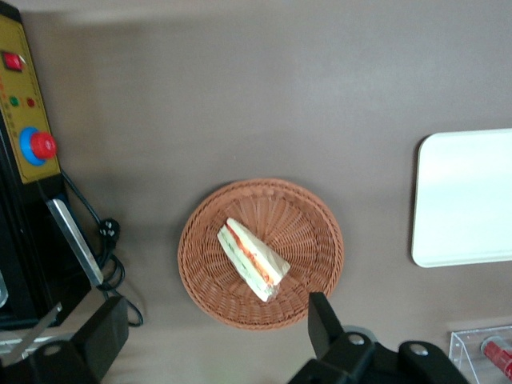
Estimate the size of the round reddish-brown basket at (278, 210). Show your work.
Physical size: about 29.1 cm
Opposite edges: (178, 254), (343, 254)
Apparent size = 343 - 178 = 165 px
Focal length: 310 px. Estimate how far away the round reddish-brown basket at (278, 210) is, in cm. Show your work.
Distance from the camera = focal length * physical size / apparent size = 310 * 29.1 / 165 = 54.7 cm
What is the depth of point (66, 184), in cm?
54.5
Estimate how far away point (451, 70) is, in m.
0.538
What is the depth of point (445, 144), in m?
0.567
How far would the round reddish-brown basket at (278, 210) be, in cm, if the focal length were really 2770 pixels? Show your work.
Distance from the camera = focal length * physical size / apparent size = 2770 * 29.1 / 165 = 488.5 cm
